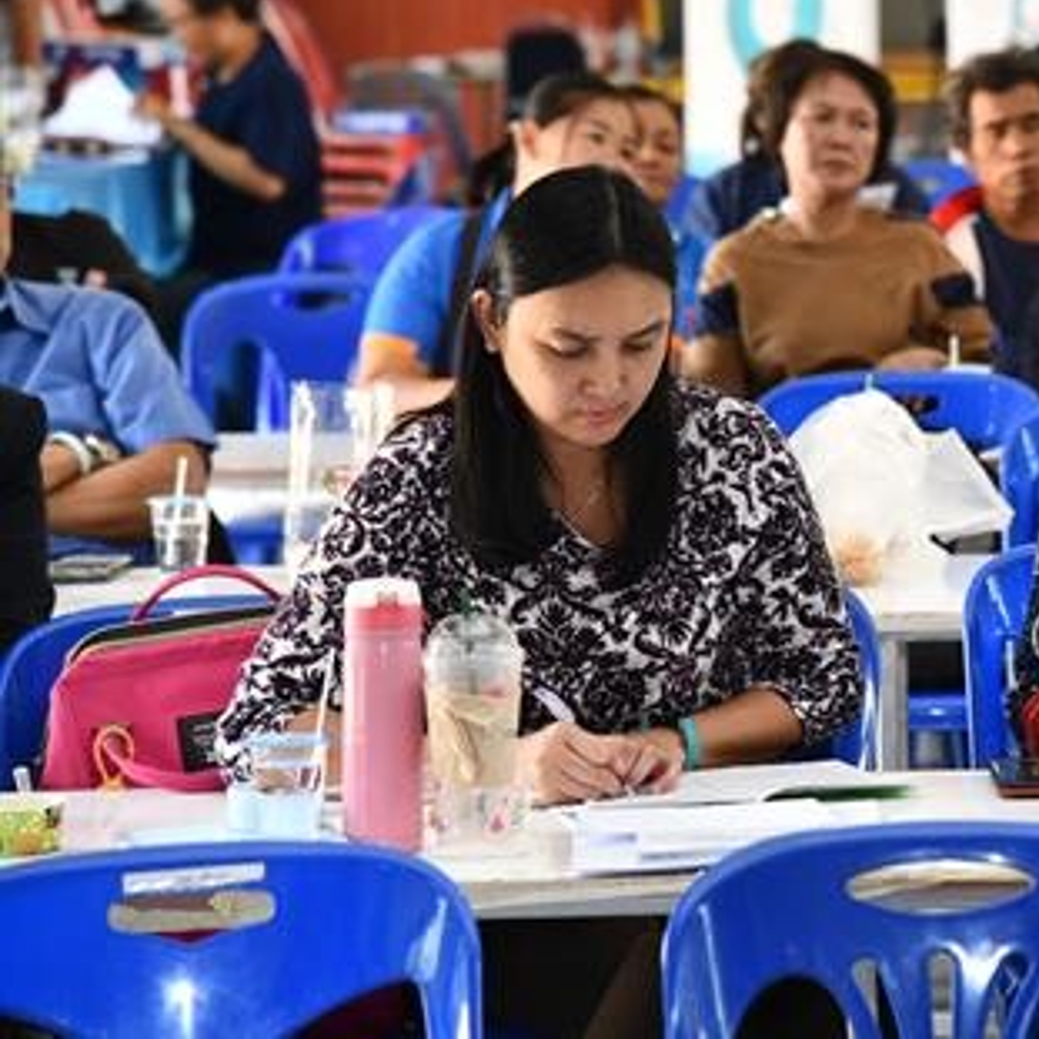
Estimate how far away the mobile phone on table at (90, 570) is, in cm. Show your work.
Edge pixels: (50, 569), (129, 567)
True size ≈ 11.3 cm
Apparent size = √((129 − 50)² + (569 − 567)²) = 79 px
Focal length ≈ 3940 px
Distance = focal length × true size / apparent size = 3940 × 11.3 / 79 = 563.6 cm
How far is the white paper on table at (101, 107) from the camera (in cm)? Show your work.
Edge pixels: (42, 126), (160, 127)
True size ≈ 35.2 cm
Apparent size = √((160 − 42)² + (127 − 126)²) = 118 px
Distance = focal length × true size / apparent size = 3940 × 35.2 / 118 = 1175.3 cm
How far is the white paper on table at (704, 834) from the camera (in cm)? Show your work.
Edge pixels: (566, 833), (878, 819)
True size ≈ 28.4 cm
Apparent size = √((878 − 566)² + (833 − 819)²) = 312 px
Distance = focal length × true size / apparent size = 3940 × 28.4 / 312 = 358.6 cm
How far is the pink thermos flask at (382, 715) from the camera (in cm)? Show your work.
Edge pixels: (382, 577), (382, 846)
True size ≈ 25.0 cm
Apparent size = 846 − 577 = 269 px
Distance = focal length × true size / apparent size = 3940 × 25.0 / 269 = 366.2 cm
